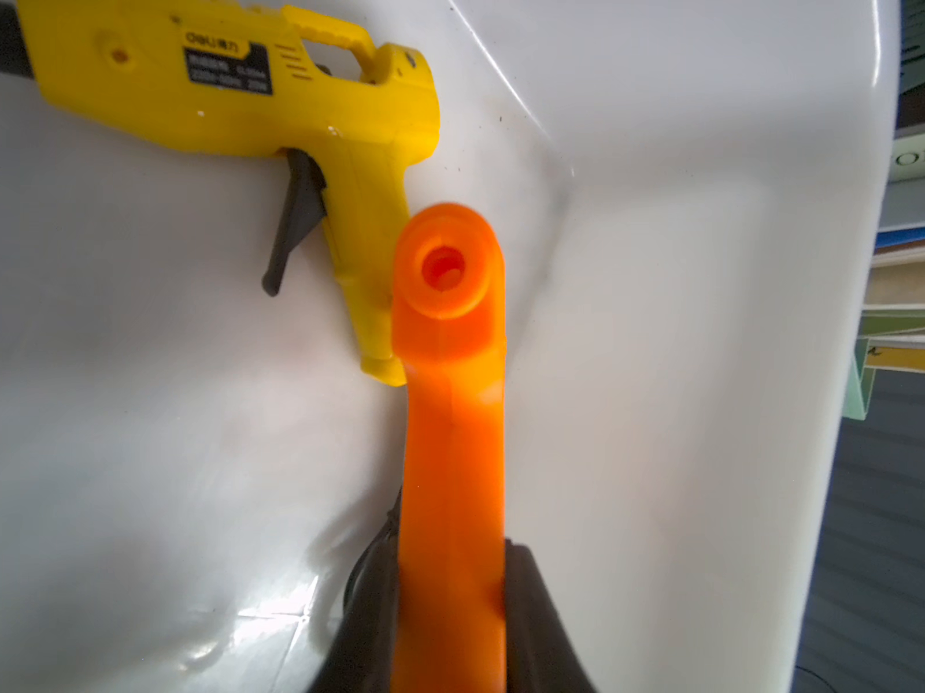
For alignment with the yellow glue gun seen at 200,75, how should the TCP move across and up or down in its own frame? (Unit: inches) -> 2.4 in left, then 4.0 in up
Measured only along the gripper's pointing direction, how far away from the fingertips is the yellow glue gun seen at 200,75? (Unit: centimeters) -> 5.1 cm
